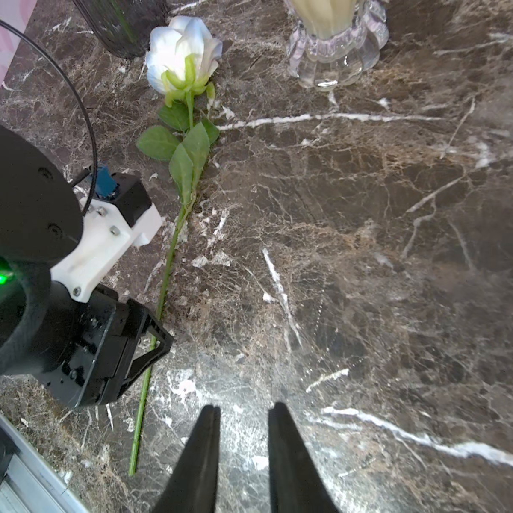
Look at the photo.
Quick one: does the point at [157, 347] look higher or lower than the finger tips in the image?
In the image, the point at [157, 347] appears higher than the finger tips.
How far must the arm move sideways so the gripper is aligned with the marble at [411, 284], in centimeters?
I'd say 13.0 cm to the right.
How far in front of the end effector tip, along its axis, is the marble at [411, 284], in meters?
I'd say 0.127 m.
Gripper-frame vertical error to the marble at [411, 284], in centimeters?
Go 2.7 cm down.
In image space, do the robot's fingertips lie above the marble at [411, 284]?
No.
